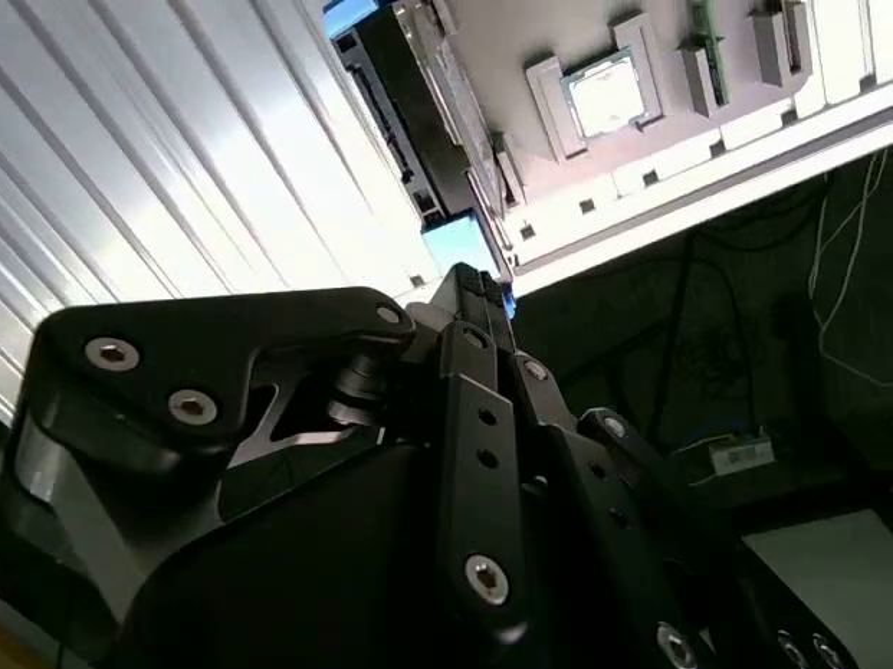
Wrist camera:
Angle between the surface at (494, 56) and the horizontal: 1 deg
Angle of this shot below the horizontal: 59 deg
